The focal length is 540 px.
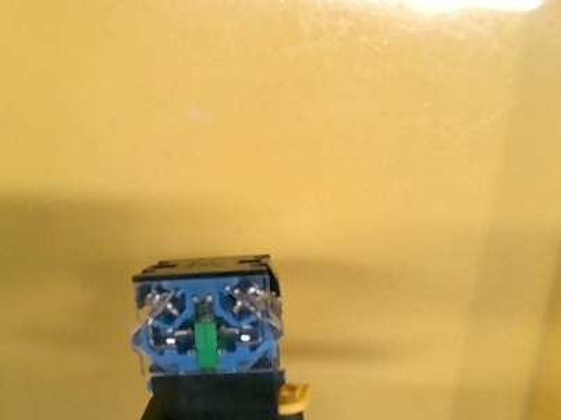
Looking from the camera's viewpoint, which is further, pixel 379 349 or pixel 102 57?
pixel 379 349

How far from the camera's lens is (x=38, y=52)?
0.161 metres

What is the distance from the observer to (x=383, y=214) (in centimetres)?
18.5

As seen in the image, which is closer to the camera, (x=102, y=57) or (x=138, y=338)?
(x=138, y=338)

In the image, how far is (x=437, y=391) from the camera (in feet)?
0.663

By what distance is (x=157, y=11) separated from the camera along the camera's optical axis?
0.163 m

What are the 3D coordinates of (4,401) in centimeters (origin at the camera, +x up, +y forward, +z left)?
(-6.8, 18.0, 9.7)

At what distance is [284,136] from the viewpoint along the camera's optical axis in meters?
0.176

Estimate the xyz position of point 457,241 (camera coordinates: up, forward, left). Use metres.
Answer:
(-0.011, 0.191, -0.061)

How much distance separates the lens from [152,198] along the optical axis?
6.83 inches

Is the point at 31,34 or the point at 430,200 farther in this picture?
the point at 430,200

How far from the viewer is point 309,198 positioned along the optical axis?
181mm

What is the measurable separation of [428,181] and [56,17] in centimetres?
12.8

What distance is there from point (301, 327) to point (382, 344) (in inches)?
1.21

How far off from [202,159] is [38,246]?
0.061 metres

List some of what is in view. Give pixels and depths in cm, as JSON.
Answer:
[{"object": "black switch", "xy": [206, 356], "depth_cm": 12.5}]

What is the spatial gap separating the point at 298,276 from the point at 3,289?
9.9cm

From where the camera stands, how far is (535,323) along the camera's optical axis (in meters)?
0.202
